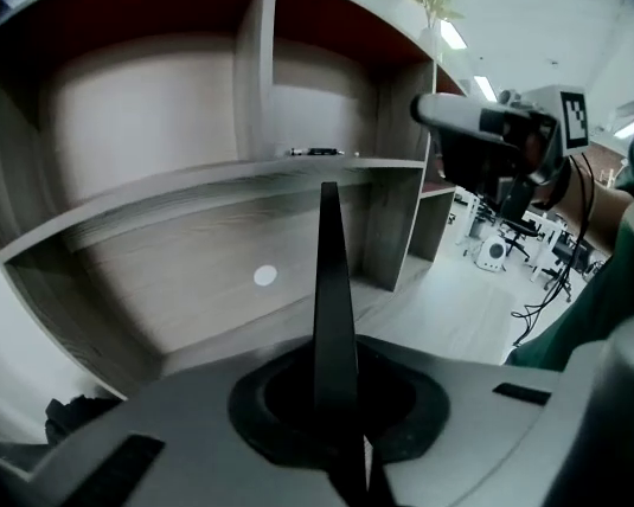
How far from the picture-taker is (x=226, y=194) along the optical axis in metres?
0.271

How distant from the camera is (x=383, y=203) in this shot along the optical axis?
40.5cm

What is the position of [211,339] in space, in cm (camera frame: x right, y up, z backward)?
(-24.2, -19.6, -36.1)

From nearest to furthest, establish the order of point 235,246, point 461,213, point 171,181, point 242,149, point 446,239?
point 171,181 → point 242,149 → point 235,246 → point 446,239 → point 461,213

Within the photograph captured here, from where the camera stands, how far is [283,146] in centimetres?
28.0

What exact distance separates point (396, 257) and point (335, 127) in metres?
0.330

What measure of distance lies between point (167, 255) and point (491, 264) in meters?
2.574

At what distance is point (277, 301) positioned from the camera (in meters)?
0.434

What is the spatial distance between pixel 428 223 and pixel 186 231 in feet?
2.237

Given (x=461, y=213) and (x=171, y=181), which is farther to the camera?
(x=461, y=213)

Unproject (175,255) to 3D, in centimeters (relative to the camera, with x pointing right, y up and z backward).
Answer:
(-24.2, -0.4, -26.8)

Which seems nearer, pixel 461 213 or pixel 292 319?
pixel 292 319

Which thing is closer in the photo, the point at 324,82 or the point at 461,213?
the point at 324,82

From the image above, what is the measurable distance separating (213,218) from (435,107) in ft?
1.058

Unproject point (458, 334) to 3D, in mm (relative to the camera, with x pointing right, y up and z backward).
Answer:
(324, -193, -326)

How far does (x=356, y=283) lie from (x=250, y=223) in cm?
33.3

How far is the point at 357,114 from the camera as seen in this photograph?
31.9cm

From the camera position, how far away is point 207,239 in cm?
29.0

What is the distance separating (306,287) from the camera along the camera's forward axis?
466mm

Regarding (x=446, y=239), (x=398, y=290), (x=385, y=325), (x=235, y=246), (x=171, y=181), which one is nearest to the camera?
(x=171, y=181)

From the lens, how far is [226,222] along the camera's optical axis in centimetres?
29.5

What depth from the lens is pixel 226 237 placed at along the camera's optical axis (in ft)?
1.011

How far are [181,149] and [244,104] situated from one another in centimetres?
11.3
